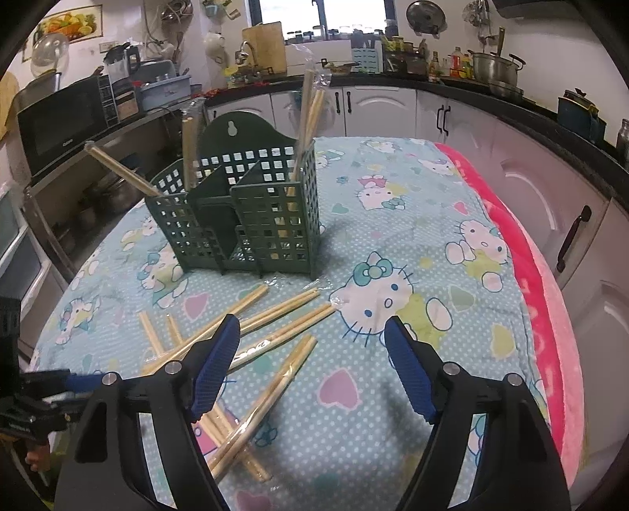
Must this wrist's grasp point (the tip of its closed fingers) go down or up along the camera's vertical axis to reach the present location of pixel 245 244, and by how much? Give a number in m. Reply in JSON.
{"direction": "up", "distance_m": 0.050}

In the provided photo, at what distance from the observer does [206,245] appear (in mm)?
247

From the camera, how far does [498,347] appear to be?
0.16m

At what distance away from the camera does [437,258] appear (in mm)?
243

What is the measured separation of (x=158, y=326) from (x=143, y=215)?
330mm

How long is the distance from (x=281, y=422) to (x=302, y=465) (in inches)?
1.46

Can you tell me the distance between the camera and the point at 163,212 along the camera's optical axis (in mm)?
219

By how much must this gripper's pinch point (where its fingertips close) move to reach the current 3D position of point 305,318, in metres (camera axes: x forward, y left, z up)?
(0.077, 0.007, -0.016)

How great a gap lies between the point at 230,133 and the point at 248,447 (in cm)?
28.7

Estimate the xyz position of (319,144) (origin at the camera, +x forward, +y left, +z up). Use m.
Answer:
(0.560, -0.017, 0.285)

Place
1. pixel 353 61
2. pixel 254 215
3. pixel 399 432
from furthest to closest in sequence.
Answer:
pixel 353 61
pixel 254 215
pixel 399 432

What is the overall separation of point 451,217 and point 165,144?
5.620 feet

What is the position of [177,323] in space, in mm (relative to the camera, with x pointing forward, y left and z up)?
(216, 140, -68)

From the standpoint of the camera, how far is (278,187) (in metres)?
0.18

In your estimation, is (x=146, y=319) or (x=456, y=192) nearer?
(x=146, y=319)

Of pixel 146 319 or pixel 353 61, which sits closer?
pixel 146 319

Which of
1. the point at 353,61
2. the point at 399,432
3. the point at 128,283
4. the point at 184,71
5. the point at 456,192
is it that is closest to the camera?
the point at 399,432

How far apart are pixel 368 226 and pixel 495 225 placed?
189 millimetres

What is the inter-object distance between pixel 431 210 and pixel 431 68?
1.58m

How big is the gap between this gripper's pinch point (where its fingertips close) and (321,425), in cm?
8.2

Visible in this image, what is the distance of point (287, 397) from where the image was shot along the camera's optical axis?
0.16m

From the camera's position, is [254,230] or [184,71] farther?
[184,71]

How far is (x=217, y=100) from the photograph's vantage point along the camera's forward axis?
115.8 centimetres

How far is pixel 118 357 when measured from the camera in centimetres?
18.3

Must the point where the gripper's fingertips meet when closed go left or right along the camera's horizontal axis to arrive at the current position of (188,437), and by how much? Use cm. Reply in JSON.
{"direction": "left", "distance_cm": 3.4}

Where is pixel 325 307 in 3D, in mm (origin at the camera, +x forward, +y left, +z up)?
(216, -12, -45)

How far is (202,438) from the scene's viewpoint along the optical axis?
0.434 ft
